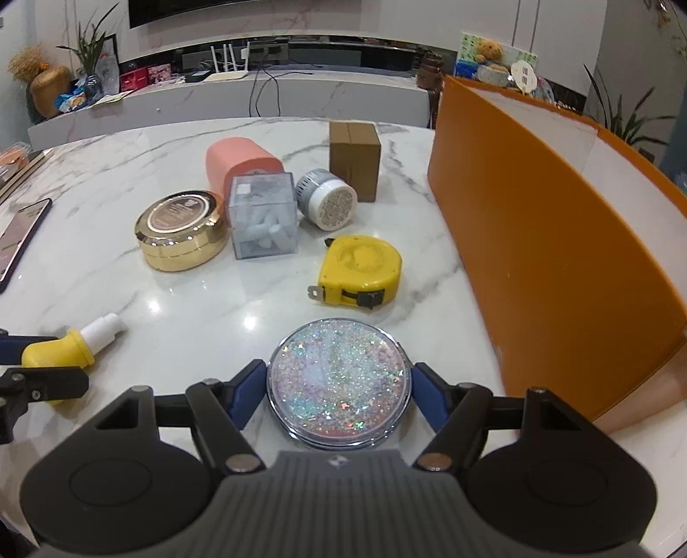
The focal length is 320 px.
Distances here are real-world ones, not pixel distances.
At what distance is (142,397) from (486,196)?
0.210 metres

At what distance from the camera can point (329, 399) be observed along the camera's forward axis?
0.400ft

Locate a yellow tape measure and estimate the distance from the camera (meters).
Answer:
[358,276], 0.194 meters

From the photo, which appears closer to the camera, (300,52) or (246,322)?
(246,322)

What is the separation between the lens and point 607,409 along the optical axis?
8.5 cm

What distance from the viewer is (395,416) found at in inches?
4.62

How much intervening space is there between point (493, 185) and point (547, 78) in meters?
1.627

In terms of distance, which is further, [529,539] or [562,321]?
[562,321]

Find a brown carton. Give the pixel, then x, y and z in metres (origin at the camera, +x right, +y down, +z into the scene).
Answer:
(355, 148), at (0.010, -0.107, 0.252)

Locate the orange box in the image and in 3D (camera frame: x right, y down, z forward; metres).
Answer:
[559,259], at (0.095, -0.009, 0.121)

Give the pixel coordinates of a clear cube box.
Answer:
(263,222)

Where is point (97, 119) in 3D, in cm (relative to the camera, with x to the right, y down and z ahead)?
(-135.2, -90.0, 126.2)

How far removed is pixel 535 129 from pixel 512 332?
0.256 meters

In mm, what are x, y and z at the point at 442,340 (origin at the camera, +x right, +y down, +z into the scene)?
(60, 36, 189)

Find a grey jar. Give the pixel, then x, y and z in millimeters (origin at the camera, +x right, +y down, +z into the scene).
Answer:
[328, 202], at (-11, -55, 233)

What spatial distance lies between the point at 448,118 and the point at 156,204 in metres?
0.261

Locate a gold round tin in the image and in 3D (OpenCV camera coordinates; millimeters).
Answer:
[182,231], at (-112, -34, 207)

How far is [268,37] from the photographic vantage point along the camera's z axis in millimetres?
1225

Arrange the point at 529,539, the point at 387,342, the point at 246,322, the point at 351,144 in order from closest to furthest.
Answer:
the point at 529,539, the point at 387,342, the point at 246,322, the point at 351,144

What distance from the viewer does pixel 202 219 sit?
8.51 inches

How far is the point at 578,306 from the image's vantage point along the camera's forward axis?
108mm

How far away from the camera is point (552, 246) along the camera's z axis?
12.6cm

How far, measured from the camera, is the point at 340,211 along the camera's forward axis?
24.5 centimetres
